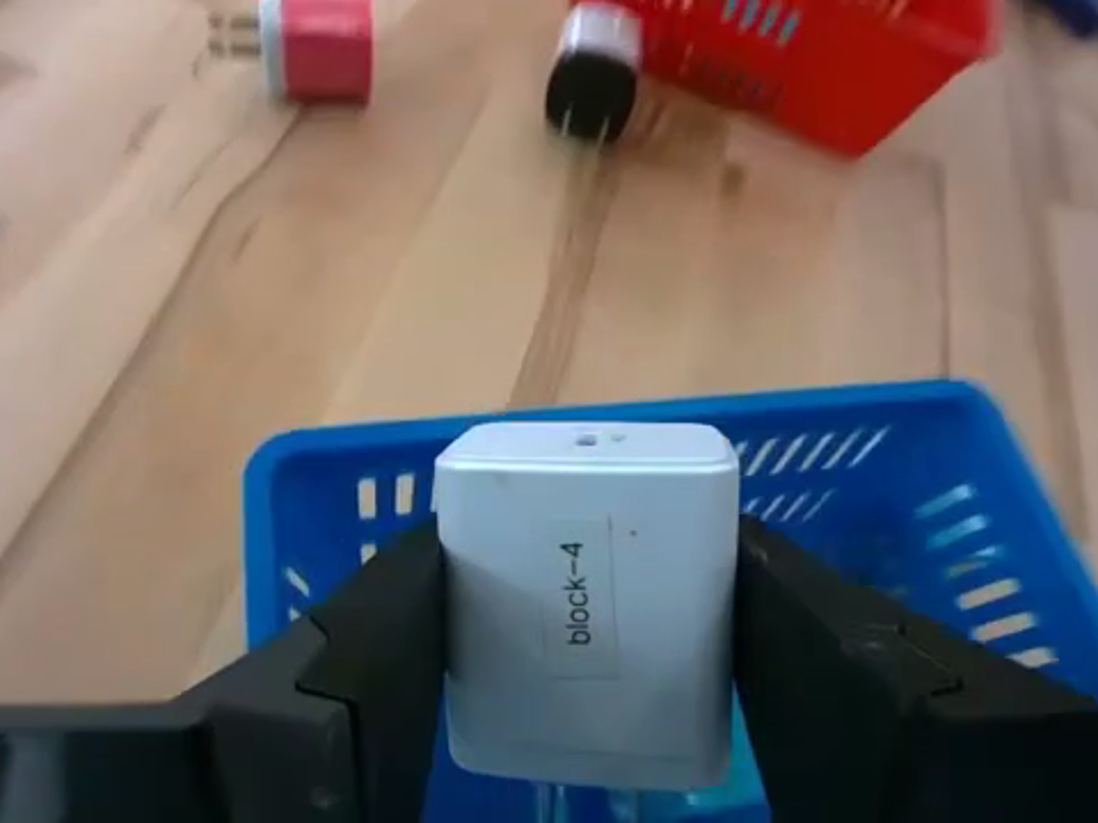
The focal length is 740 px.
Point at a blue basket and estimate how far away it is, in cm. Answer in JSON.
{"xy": [888, 476], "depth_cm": 17.0}
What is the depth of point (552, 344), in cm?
21.6
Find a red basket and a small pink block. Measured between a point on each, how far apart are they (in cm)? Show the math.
Red basket: at (826, 65), depth: about 25.3 cm
Small pink block: at (323, 81), depth: about 23.5 cm
Offset across the image: about 16.9 cm
Depth offset = 25.3 - 23.5 = 1.8 cm
Straight-line distance = sqrt(offset across the image^2 + depth offset^2) = sqrt(16.9^2 + 1.8^2) = 17.0 cm
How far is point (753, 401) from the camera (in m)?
0.148
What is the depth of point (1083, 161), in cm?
31.1
